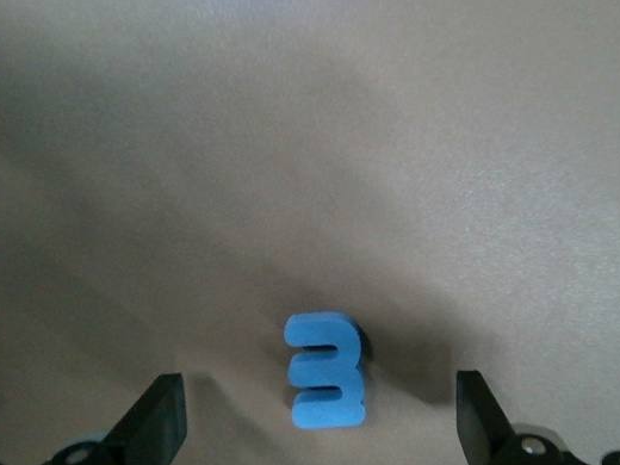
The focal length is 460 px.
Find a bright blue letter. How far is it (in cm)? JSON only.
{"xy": [323, 370], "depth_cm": 14.6}
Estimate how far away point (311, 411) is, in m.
0.148
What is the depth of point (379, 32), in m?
0.144
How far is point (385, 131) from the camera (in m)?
0.147
